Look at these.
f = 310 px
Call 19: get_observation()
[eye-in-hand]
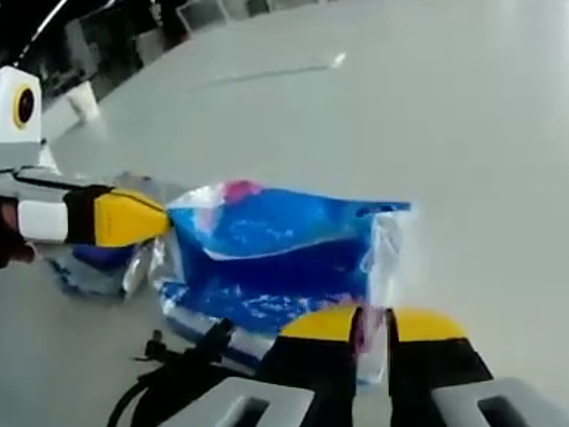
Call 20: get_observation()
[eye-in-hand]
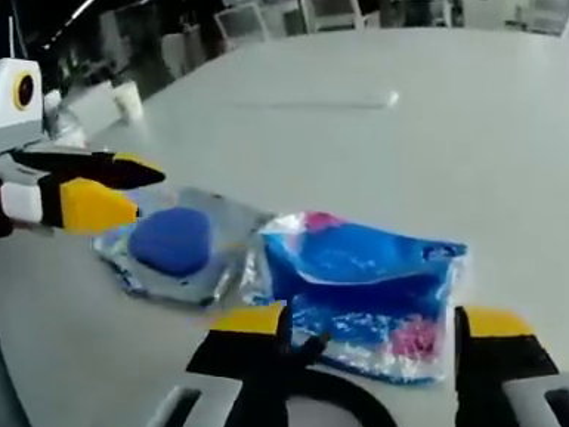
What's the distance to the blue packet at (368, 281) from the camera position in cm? Roughly 18.0 centimeters.
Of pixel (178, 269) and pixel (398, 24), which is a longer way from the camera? I think pixel (398, 24).
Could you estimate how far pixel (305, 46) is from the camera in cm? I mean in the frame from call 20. The camera is 82.5 centimeters from pixel (305, 46).
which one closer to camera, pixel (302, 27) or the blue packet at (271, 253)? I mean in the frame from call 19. The blue packet at (271, 253), it seems.
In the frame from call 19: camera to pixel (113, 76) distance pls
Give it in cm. Somewhere near 394.5 centimeters.
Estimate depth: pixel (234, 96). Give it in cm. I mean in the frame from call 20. Roughly 60.0 centimeters.
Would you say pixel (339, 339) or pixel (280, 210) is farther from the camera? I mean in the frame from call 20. I think pixel (280, 210).
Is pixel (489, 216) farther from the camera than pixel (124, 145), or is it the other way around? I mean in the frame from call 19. My answer is pixel (124, 145).
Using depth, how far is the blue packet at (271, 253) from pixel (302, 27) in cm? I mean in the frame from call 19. Close to 60.2 centimeters.
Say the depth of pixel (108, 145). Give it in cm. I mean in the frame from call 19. The depth is 44.5 centimeters.
